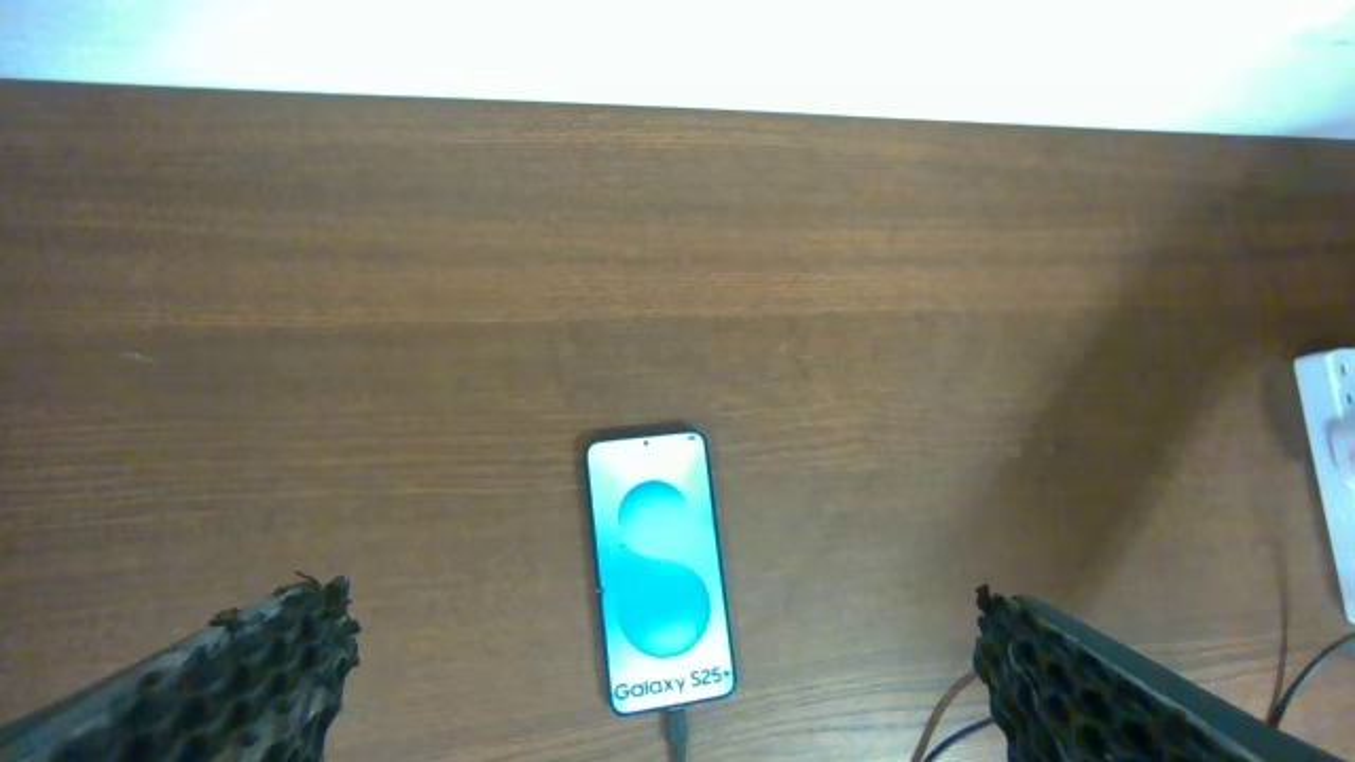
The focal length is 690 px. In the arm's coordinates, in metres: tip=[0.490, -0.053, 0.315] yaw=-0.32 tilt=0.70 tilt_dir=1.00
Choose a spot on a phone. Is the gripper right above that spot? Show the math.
Phone: pixel (651, 490)
Going straight down, the gripper lands at: (563, 552)
Offset right in the picture: about 0.050 m
Offset up in the picture: about 0.038 m
Picture right, in the arm's axes = (cos(yaw), sin(yaw)) = (cos(-0.32), sin(-0.32)) = (0.949, -0.315)
Picture up, in the arm's axes = (-sin(yaw), cos(yaw)) = (0.315, 0.949)
Move = offset right * picture right + offset up * picture up = 0.050 * (0.949, -0.315) + 0.038 * (0.315, 0.949) = (0.059, 0.020) m
Goal = tip + move = (0.490, -0.053) + (0.059, 0.020) = (0.549, -0.033) m
Distance to move = sqrt(0.059^2 + 0.020^2) = 0.062 m
Lined up (within 0.02 m)? 0.062 >= 0.02, so no
